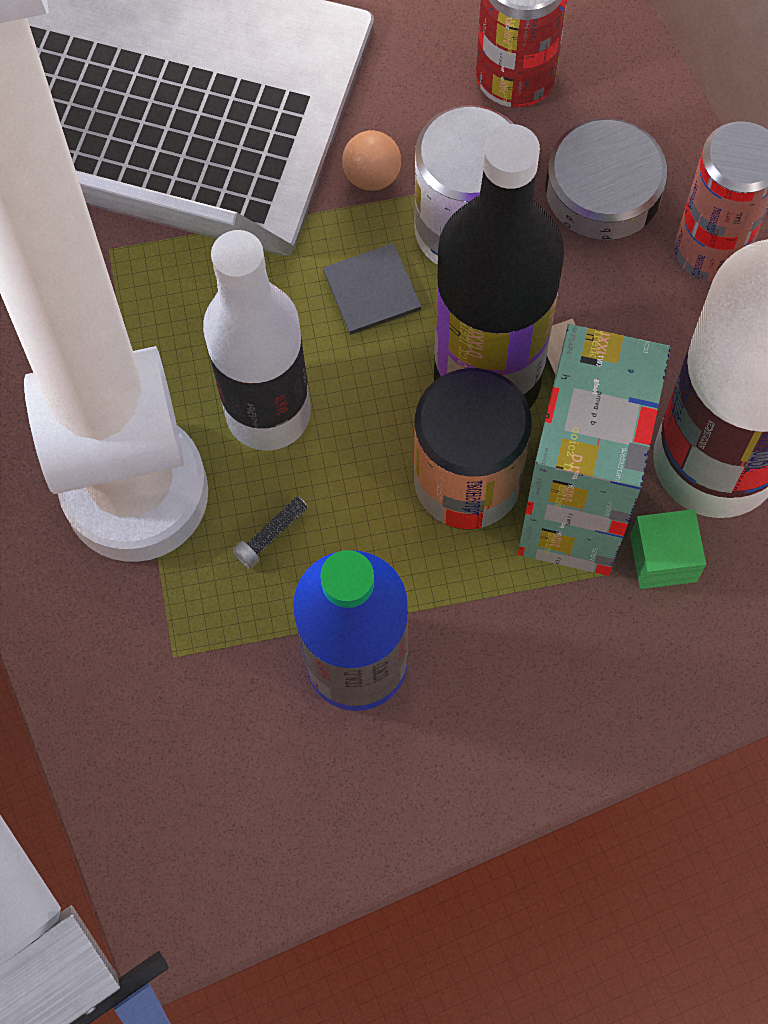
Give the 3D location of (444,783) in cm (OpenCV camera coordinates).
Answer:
(3.9, 17.6, 111.6)

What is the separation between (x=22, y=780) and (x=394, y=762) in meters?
0.747

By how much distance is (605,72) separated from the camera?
129.6cm

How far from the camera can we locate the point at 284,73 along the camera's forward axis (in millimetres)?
1284

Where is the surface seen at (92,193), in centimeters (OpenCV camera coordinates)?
(-18.9, -20.6, 111.3)

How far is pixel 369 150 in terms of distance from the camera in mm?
1227

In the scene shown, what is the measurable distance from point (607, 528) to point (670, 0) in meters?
0.903

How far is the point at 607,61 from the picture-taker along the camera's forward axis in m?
1.299

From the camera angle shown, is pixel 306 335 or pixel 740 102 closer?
pixel 306 335

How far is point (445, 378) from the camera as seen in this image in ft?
3.582

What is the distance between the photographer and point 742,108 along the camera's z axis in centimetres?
171.9

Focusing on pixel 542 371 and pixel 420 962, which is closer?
pixel 542 371

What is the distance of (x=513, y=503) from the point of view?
3.828 feet

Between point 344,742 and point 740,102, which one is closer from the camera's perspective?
point 344,742

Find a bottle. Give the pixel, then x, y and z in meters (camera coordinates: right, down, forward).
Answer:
[255,347], at (-0.079, -0.101, 1.052)

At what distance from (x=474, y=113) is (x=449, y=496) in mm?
262

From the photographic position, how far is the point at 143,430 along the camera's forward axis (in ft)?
3.367

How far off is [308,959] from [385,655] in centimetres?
75.9
